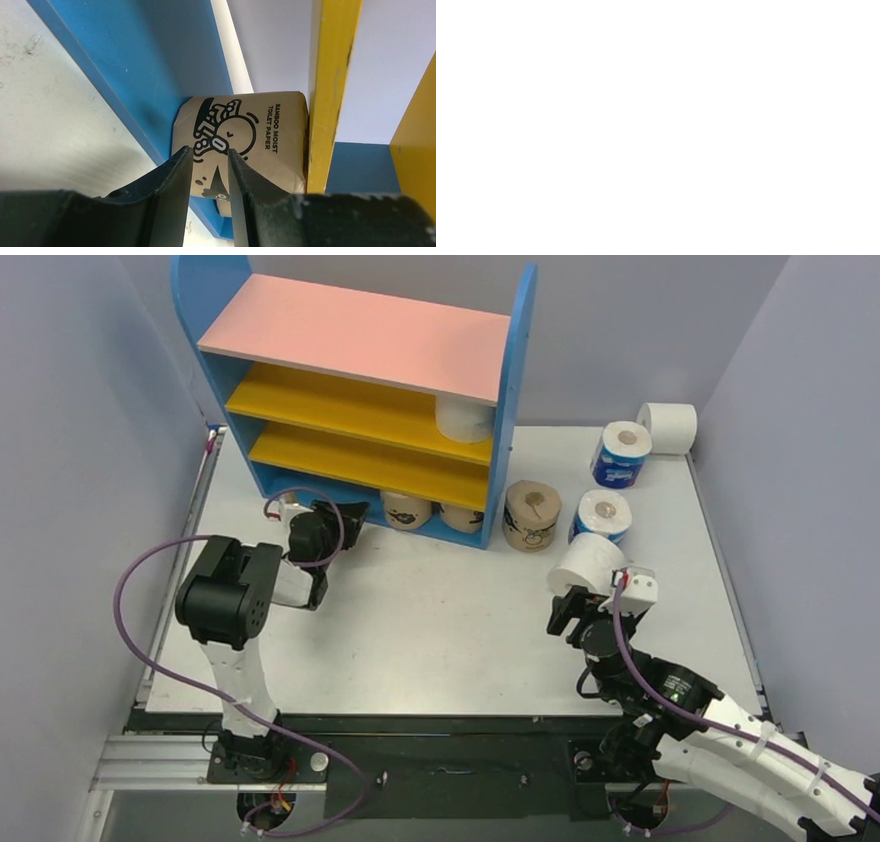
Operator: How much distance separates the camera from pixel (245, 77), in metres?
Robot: ~0.522 m
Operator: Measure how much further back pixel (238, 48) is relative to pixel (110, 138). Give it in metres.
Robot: ~0.300 m
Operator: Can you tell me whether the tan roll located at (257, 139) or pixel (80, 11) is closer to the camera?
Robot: pixel (80, 11)
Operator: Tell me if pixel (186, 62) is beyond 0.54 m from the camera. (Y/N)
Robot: N
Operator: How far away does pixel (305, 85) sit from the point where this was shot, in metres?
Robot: ~0.542 m
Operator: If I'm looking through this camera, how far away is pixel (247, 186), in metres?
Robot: ~0.081 m
